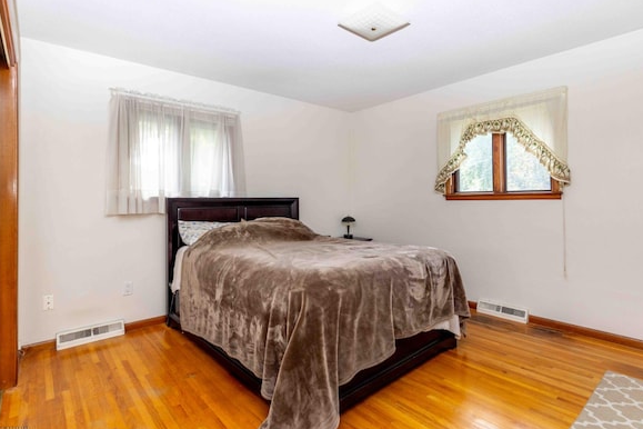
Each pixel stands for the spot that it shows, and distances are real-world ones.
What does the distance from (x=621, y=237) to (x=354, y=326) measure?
2.44m

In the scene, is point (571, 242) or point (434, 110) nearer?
point (571, 242)

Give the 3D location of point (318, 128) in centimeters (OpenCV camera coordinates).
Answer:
(-5, -115, 464)

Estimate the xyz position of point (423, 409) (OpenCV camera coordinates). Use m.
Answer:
(0.56, 1.07, 1.95)

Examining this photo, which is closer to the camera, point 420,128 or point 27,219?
point 27,219

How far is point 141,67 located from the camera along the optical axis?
318 cm

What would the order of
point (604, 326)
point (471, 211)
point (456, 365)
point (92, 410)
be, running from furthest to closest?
point (471, 211) → point (604, 326) → point (456, 365) → point (92, 410)

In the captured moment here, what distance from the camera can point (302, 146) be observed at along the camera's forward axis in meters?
4.47

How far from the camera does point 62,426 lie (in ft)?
5.87

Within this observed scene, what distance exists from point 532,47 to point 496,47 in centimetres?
31

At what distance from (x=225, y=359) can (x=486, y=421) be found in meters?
1.57

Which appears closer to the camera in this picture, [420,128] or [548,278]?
[548,278]

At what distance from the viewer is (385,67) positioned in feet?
10.9

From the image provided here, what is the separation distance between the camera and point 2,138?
202cm

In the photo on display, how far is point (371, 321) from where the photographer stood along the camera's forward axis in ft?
6.47

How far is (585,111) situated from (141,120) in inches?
152

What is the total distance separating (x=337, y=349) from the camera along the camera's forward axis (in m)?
1.77

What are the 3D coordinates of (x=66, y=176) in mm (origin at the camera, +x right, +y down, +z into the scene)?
(-2065, -312, 2817)

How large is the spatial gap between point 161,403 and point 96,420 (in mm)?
310

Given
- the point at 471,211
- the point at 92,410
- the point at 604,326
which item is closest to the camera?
the point at 92,410

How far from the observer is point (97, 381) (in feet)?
7.30

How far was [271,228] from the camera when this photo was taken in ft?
10.8

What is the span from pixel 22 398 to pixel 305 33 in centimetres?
297
